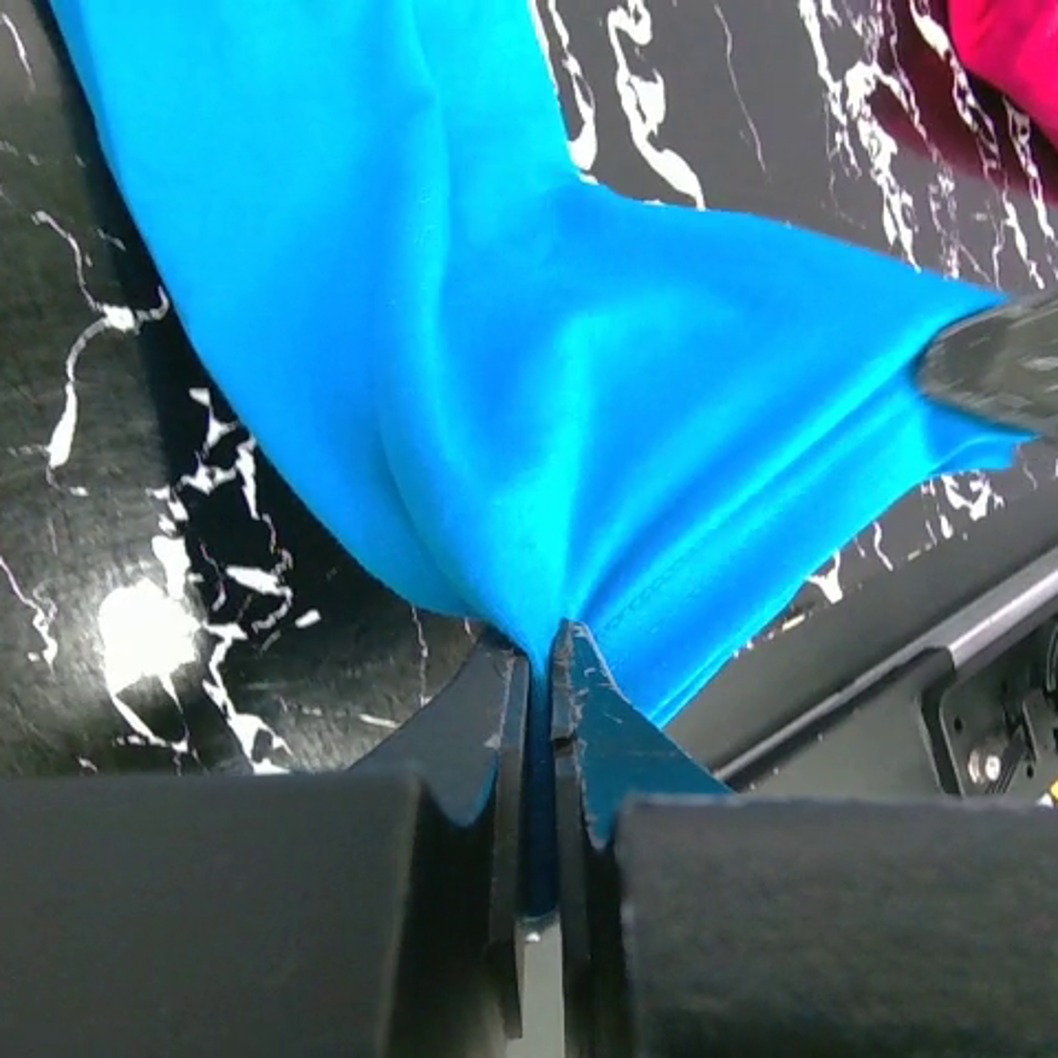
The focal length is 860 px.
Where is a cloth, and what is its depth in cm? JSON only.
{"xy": [556, 397], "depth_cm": 16.9}
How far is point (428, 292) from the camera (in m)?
0.187
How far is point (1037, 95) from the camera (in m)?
0.434
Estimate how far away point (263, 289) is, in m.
0.202
